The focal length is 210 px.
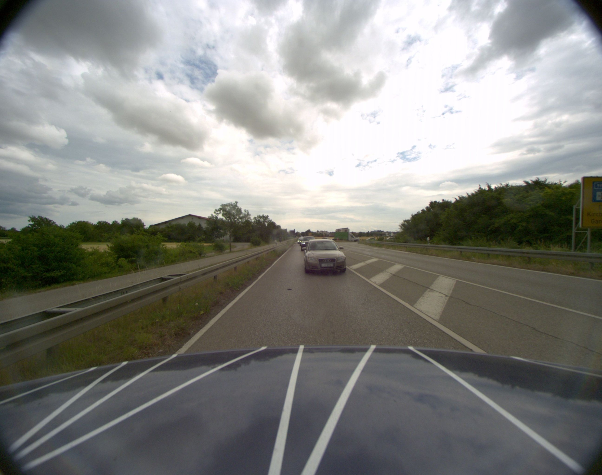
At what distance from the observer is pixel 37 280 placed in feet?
25.1

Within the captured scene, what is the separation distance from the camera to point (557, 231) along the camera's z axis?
1566 cm

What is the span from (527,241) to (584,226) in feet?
35.8

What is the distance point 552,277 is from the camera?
7581mm

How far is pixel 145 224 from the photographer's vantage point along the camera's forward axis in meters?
64.7

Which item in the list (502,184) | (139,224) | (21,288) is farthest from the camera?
(139,224)

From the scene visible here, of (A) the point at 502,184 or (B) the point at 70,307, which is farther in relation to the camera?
(A) the point at 502,184

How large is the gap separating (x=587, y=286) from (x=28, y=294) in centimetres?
1695

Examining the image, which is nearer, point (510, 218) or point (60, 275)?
point (60, 275)

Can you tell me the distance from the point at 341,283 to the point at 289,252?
16.2 metres

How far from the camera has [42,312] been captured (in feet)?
17.0

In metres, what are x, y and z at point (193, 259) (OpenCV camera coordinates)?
(-9.72, 1.75, 18.96)

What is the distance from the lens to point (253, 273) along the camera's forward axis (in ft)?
28.3

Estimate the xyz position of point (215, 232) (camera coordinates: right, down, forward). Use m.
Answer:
(-26.14, -2.18, 63.98)

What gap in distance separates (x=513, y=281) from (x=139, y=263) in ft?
56.8

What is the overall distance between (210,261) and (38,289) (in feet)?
29.6

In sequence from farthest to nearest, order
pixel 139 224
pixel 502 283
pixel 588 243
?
1. pixel 139 224
2. pixel 588 243
3. pixel 502 283

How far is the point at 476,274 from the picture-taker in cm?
855

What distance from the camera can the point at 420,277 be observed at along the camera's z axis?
815 cm

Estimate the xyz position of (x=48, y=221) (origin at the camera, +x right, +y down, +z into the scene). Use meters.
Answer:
(-76.90, -5.47, 63.97)

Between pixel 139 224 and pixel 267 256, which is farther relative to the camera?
pixel 139 224

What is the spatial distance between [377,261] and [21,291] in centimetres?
1576

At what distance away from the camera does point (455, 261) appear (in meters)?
12.5
